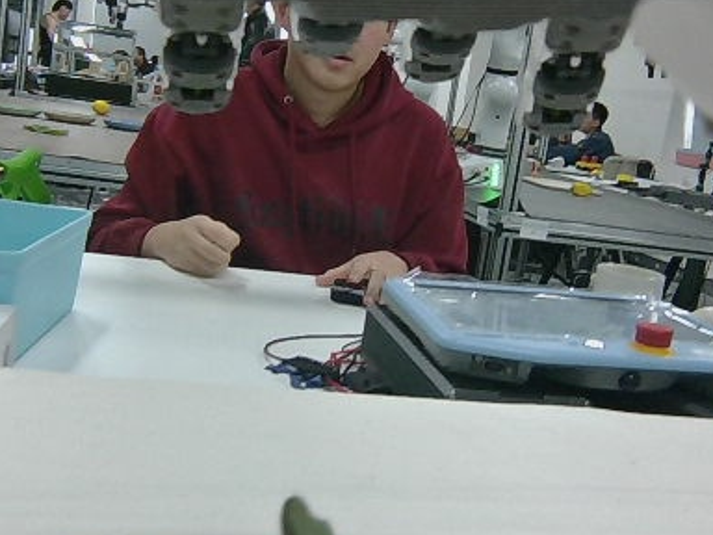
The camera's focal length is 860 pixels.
What's the z-distance of the seated person @ <288, 171> from the camera? Give it in inches. Reply in plain English.

The seated person @ <288, 171> appears at a camera distance of 49 inches.

What's the z-distance of the surface at <329, 305> from the camera? Give it in inches. Reply in plain English.

The surface at <329, 305> appears at a camera distance of 42 inches.

What's the z-distance of the surface at <296, 346> from the camera? Give it in inches. Reply in plain English.

The surface at <296, 346> appears at a camera distance of 35 inches.

What's the z-distance of the surface at <192, 244> from the camera? Give it in inches. Reply in plain English.

The surface at <192, 244> appears at a camera distance of 43 inches.

What's the z-distance of the surface at <552, 52> from the camera? Give it in inches. Reply in plain English.

The surface at <552, 52> appears at a camera distance of 8 inches.

What's the z-distance of the surface at <6, 374> from the camera? Give it in inches. Reply in plain English.

The surface at <6, 374> appears at a camera distance of 19 inches.

